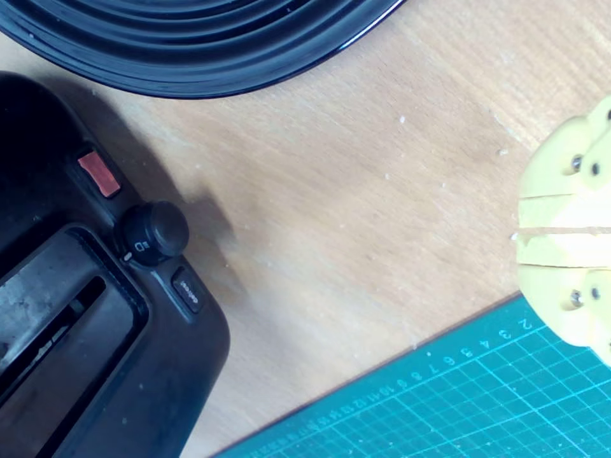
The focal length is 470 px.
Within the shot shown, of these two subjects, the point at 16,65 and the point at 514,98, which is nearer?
the point at 514,98

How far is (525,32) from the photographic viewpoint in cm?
23.0

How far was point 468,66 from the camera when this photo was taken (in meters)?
0.244

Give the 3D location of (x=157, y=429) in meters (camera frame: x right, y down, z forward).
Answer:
(-0.079, 0.108, 0.243)

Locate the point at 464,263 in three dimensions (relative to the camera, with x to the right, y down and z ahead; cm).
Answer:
(9.7, 2.1, 29.9)

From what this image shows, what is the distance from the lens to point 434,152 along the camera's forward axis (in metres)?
0.269

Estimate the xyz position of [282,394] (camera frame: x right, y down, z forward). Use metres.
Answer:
(-0.020, 0.148, 0.413)

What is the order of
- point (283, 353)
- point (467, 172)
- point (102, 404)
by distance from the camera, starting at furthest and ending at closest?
1. point (283, 353)
2. point (467, 172)
3. point (102, 404)

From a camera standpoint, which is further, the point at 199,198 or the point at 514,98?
the point at 199,198

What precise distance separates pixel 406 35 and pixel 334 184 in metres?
0.091

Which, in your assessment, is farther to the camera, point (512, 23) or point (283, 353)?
point (283, 353)

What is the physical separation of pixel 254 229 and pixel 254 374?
6.07 inches

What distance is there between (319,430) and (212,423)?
4.57 inches

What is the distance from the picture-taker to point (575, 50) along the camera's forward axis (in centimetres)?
23.0

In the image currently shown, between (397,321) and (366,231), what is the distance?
7.5cm

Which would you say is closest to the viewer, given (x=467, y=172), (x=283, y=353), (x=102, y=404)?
(x=102, y=404)

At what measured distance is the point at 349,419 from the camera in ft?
1.322

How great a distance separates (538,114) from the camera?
24.7 cm

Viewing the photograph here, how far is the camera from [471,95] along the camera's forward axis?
25.0 cm

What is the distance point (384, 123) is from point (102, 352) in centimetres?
19.3

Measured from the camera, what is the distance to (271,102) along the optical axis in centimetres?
27.7

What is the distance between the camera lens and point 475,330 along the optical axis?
0.322m

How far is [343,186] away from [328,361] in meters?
0.158
